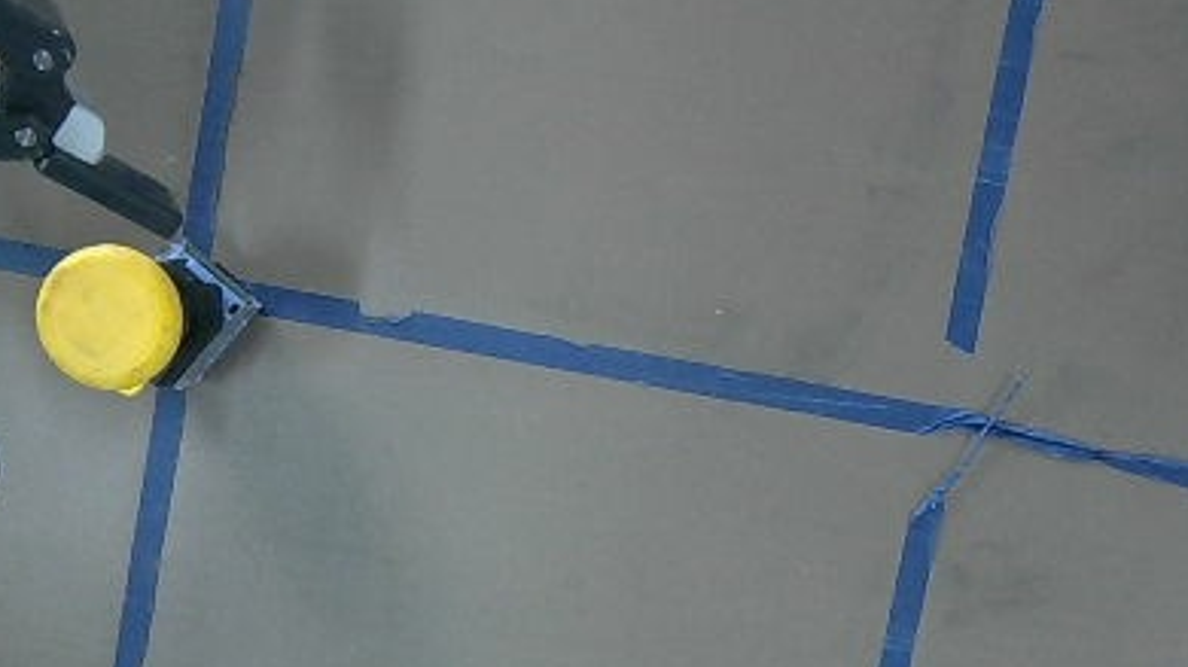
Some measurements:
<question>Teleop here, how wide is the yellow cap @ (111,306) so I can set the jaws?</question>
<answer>3.8 centimetres.</answer>
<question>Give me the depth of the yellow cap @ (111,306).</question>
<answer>37.9 centimetres.</answer>
